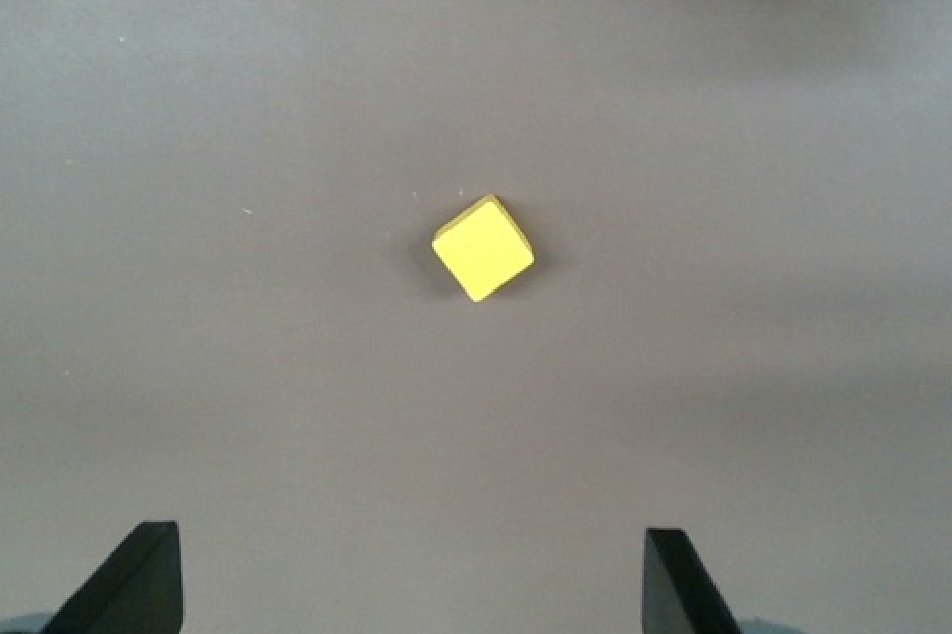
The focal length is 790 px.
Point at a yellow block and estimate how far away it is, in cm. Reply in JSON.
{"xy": [482, 247], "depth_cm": 52.4}
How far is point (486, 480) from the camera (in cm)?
59.8
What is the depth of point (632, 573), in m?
0.61
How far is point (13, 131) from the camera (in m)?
0.56
